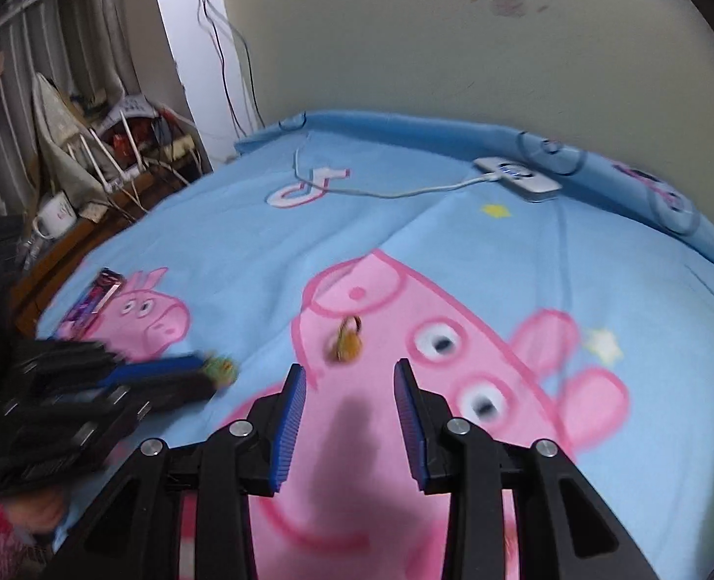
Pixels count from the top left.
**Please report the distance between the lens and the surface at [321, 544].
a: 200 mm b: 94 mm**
b

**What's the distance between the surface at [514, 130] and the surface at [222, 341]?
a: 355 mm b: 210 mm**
a

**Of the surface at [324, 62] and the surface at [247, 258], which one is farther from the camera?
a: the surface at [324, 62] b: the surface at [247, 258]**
a

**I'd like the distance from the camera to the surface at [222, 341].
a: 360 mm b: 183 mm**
b

